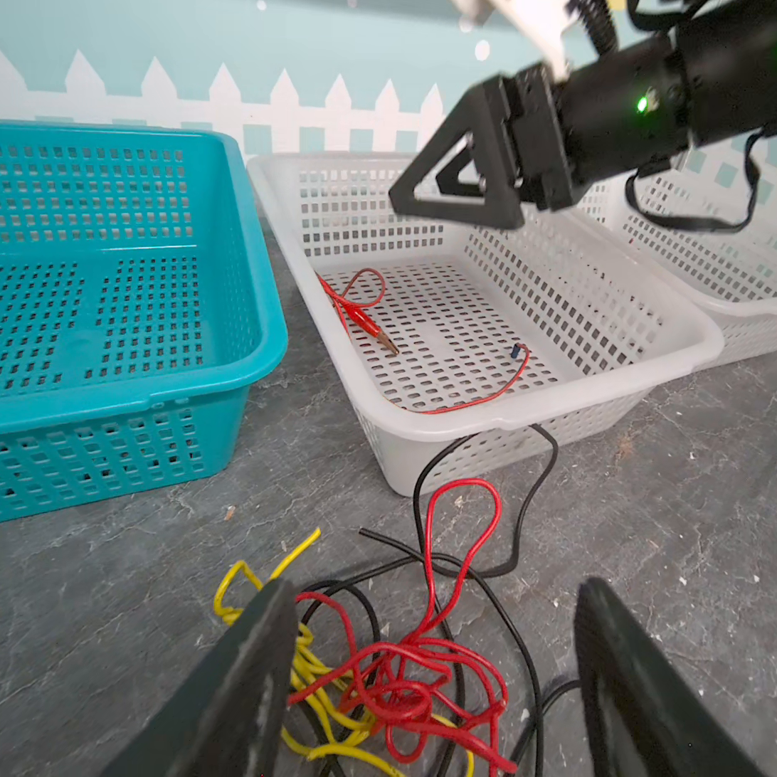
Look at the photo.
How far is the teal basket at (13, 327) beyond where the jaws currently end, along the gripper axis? 273 mm
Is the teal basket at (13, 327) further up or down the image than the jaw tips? up
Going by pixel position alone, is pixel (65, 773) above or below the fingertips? below
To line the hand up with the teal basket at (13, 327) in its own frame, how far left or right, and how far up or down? 319 mm to the left, 72 mm down
